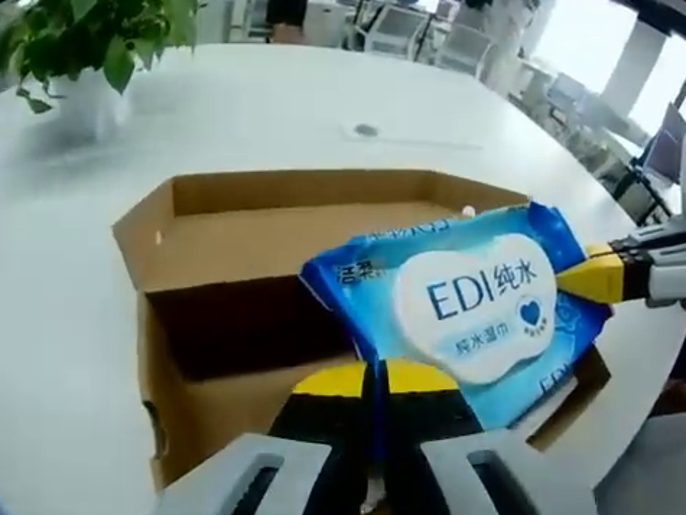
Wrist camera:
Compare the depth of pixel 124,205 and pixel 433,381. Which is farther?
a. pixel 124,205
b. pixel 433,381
a
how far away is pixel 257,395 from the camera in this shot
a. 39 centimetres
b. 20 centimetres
b
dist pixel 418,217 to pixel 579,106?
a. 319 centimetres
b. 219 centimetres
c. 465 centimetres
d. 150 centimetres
c
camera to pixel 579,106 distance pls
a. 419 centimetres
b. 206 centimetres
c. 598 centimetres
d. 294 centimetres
d
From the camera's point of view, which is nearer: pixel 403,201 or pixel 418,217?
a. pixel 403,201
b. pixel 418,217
b
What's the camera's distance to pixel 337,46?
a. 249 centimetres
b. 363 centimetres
a
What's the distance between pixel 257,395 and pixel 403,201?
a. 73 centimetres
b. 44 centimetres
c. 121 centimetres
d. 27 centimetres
d
